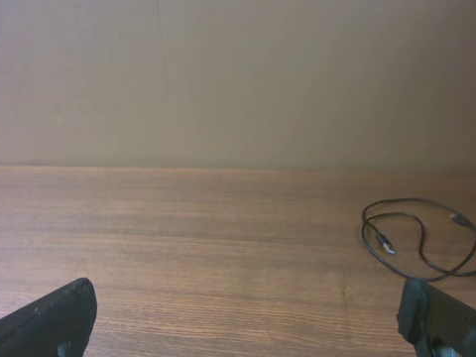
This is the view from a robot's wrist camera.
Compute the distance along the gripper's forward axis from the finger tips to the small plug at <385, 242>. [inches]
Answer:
About 10.7 in along the axis.
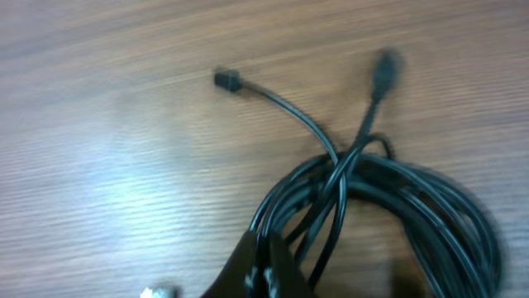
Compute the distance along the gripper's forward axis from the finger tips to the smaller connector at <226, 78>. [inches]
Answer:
About 3.2 in along the axis.
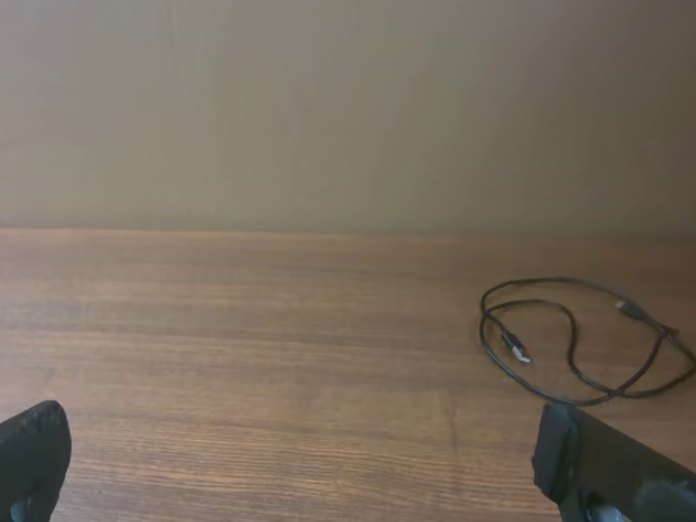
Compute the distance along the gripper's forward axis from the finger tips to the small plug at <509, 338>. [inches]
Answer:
About 11.0 in along the axis.
